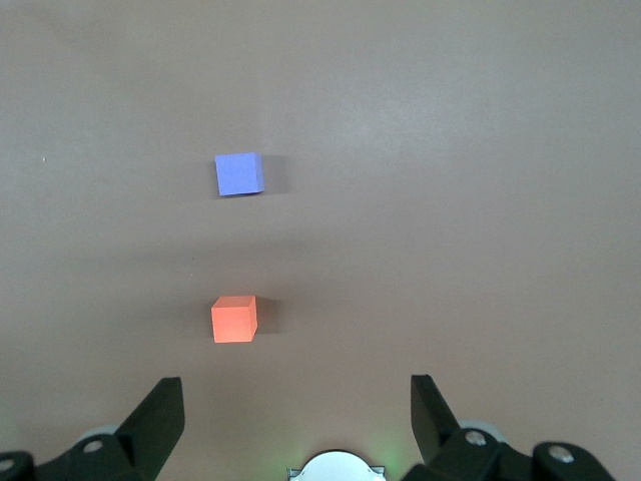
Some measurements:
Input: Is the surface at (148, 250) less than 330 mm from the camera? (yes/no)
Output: no
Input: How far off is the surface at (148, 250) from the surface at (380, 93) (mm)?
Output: About 473 mm.
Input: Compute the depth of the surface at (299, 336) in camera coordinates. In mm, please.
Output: Approximately 700 mm.
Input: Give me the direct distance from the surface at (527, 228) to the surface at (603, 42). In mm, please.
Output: approx 305 mm
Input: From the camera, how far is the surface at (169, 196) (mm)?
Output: The camera is 658 mm from the surface at (169, 196).
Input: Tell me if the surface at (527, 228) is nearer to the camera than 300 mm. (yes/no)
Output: no
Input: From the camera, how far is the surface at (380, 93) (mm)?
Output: Depth: 617 mm.
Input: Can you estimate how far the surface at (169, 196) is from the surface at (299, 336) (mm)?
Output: Looks like 333 mm.
